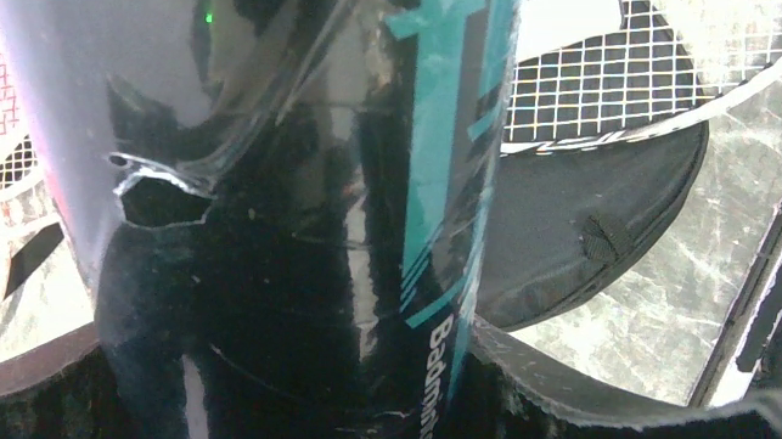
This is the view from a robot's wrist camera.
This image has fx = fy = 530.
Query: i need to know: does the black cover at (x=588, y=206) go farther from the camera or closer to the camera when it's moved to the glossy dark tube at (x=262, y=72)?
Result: closer
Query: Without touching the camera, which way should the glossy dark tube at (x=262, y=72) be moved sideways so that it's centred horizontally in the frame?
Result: right
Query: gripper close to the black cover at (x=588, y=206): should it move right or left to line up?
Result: right
